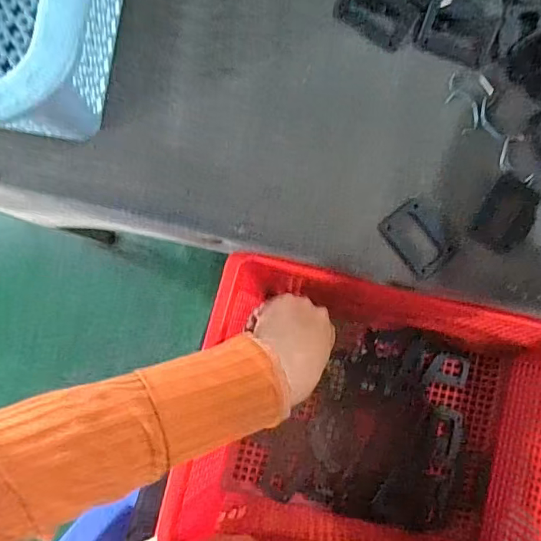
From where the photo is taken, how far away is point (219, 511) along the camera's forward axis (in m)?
0.39

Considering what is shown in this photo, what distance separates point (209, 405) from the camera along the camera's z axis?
0.946 feet

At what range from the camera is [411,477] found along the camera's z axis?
41.8 centimetres

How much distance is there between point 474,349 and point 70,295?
0.83 meters

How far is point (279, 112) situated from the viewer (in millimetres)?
342

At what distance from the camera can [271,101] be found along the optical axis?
1.127ft

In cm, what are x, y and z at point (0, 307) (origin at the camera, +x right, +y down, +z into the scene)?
(-54.2, 8.0, 103.3)

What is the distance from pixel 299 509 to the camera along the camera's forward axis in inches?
16.40

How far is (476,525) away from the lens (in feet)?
1.34

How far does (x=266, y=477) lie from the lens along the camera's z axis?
0.43 metres

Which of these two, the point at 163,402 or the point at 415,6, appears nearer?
the point at 163,402

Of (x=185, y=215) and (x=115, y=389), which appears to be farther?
(x=185, y=215)

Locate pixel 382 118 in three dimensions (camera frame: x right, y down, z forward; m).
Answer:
(0.082, -0.108, 0.337)

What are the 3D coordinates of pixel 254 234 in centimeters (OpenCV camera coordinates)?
(-0.9, -2.5, 34.2)

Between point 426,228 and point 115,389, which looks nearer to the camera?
point 115,389

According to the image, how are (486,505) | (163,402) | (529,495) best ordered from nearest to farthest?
1. (163,402)
2. (529,495)
3. (486,505)

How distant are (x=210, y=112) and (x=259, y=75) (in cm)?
4.4

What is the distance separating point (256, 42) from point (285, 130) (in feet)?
0.22

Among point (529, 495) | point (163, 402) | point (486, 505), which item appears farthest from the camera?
point (486, 505)

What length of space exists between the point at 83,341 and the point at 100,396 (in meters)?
0.77

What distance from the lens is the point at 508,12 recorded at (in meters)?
0.33

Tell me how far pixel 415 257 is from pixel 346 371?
164 mm

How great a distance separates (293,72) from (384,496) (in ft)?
1.21
